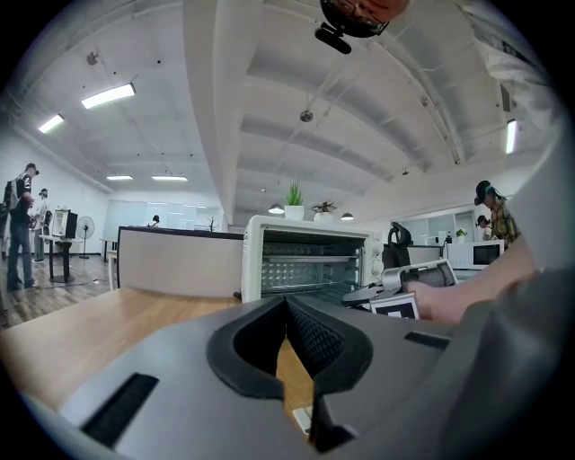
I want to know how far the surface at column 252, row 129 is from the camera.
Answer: approximately 272 cm
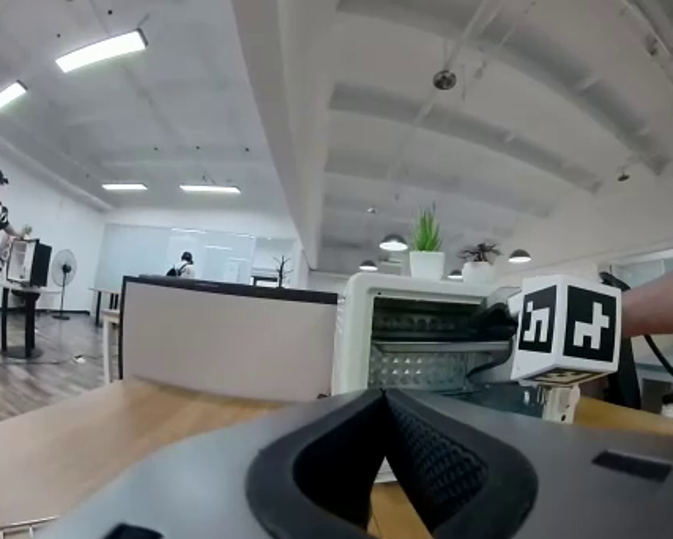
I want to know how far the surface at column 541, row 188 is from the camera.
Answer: approximately 358 cm
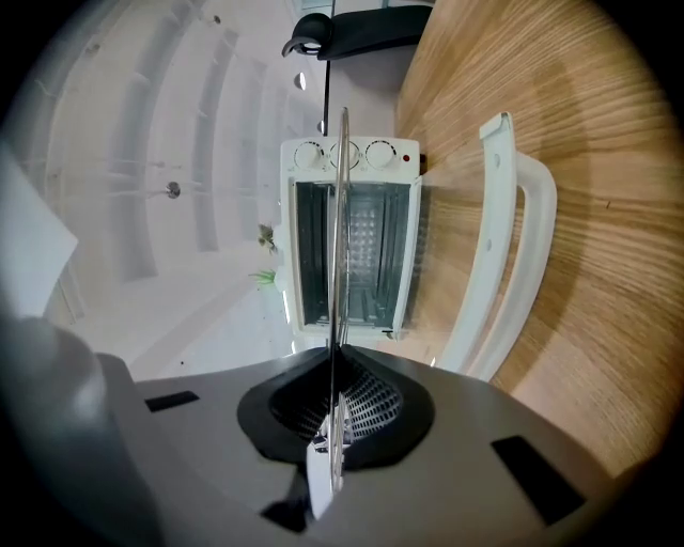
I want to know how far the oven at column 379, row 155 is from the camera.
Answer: approximately 23 cm
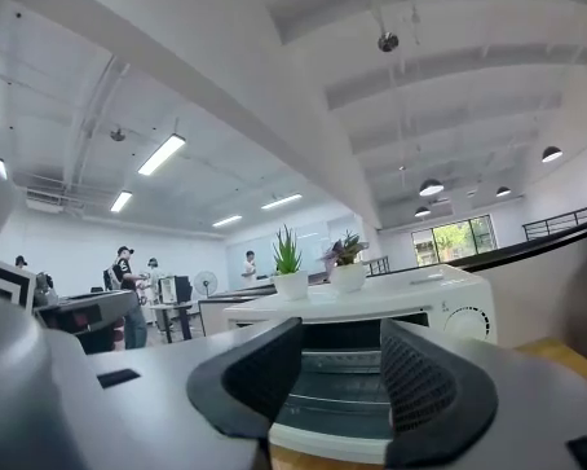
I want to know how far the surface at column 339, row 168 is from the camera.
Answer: approximately 294 cm
